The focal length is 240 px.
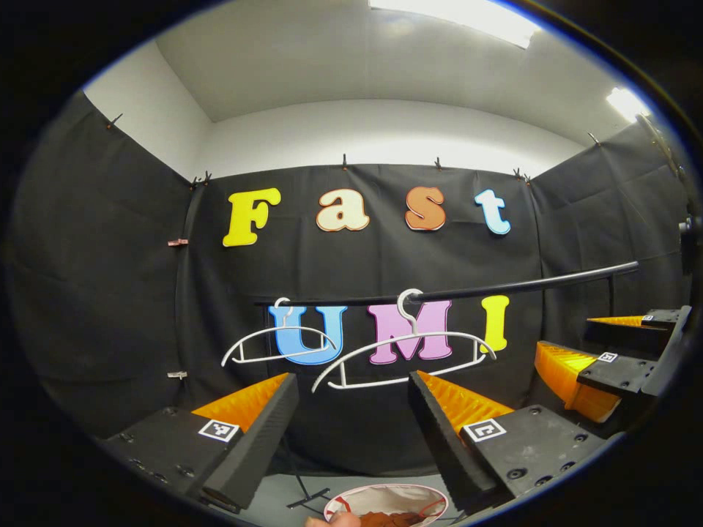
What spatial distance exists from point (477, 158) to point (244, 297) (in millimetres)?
1874

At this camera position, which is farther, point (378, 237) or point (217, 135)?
point (217, 135)

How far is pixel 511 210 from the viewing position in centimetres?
102.3

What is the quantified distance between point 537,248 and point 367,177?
1.022 meters

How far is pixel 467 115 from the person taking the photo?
153.7 cm

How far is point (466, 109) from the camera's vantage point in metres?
1.553

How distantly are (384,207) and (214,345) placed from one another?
3.498 feet

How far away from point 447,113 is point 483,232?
4.844 feet

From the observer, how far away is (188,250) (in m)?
0.958

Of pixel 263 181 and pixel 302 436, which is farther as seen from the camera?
pixel 263 181

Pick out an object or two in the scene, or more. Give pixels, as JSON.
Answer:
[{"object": "rail", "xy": [471, 292]}, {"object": "half-cut-off hamper", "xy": [389, 503]}]

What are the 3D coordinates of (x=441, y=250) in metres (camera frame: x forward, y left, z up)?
(1.000, -0.408, 0.067)

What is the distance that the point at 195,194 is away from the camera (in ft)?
3.459

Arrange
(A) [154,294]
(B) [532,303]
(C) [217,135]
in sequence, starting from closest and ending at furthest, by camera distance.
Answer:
(A) [154,294] → (B) [532,303] → (C) [217,135]

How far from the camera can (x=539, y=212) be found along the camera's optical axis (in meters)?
1.001

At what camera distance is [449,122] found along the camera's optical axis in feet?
5.019

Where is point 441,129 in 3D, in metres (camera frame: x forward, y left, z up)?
(1.526, -0.732, 1.262)

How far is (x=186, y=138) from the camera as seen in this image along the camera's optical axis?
54.43 inches
